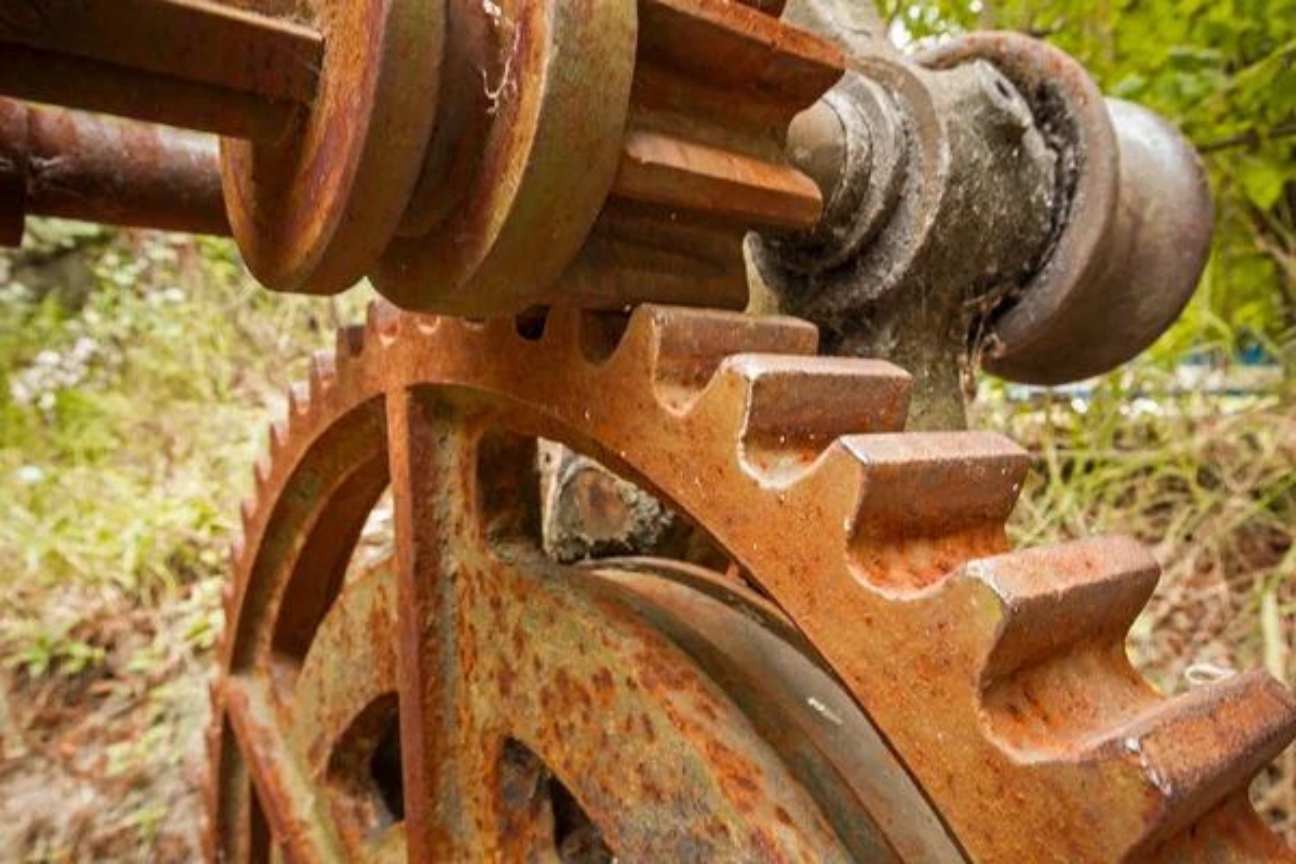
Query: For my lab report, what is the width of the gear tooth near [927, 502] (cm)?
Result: 6.0cm
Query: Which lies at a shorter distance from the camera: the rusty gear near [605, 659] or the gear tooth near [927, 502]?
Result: the gear tooth
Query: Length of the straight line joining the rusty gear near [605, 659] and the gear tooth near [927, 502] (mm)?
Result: 146mm
